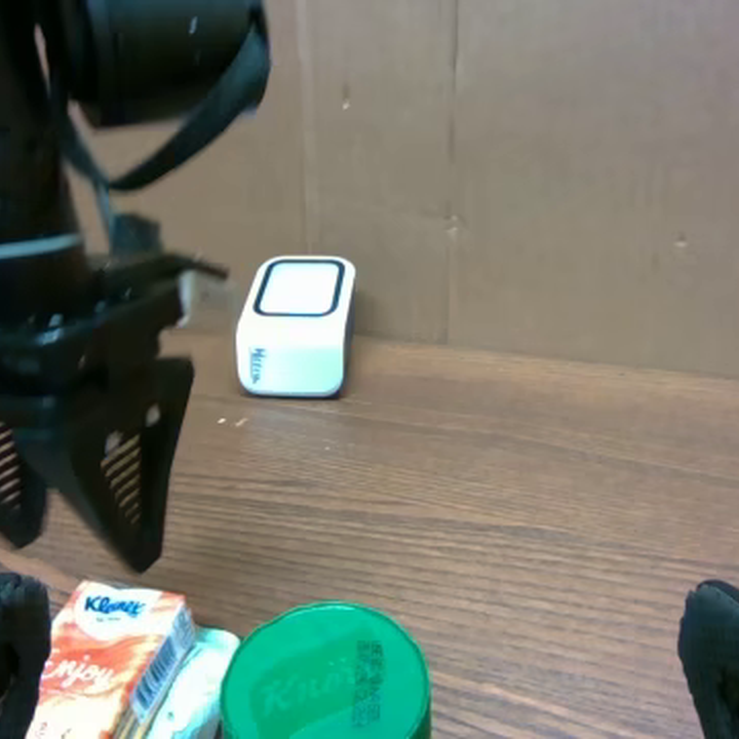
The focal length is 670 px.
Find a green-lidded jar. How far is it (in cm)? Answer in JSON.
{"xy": [327, 680], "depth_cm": 20.6}
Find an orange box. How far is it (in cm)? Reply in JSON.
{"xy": [122, 627], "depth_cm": 26.7}
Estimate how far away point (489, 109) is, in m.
0.554
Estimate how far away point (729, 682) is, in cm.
8.2
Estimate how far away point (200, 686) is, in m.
0.269
